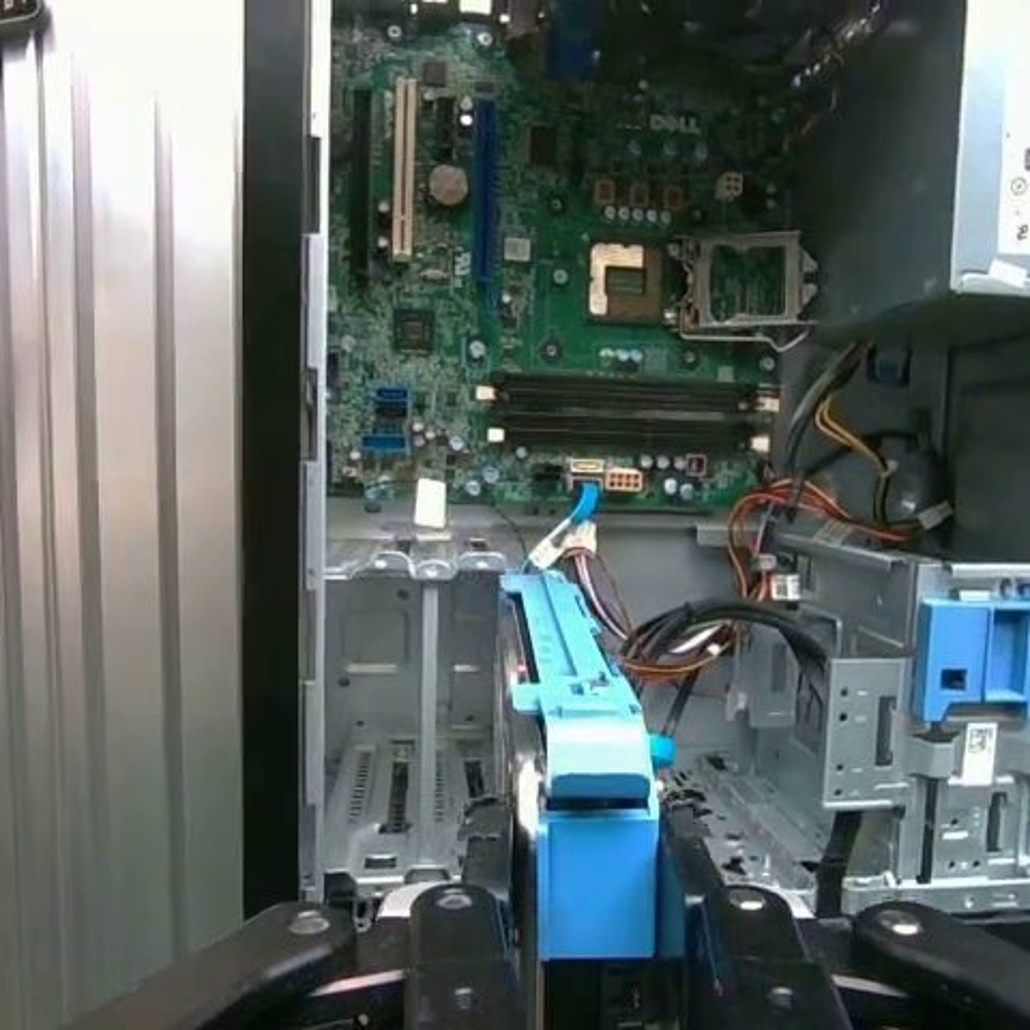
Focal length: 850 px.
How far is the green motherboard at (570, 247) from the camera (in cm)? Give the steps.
Real span ≈ 21.7 cm
Edges: (566, 495), (574, 83)
Span in pixels = sqrt((574 - 566)^2 + (495 - 83)^2) = 412 px
Depth = focal length * real span / span in pixels = 850 * 21.7 / 412 = 44.8 cm
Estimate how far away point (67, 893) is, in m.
0.457
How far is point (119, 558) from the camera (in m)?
0.447
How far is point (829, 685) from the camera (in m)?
0.333
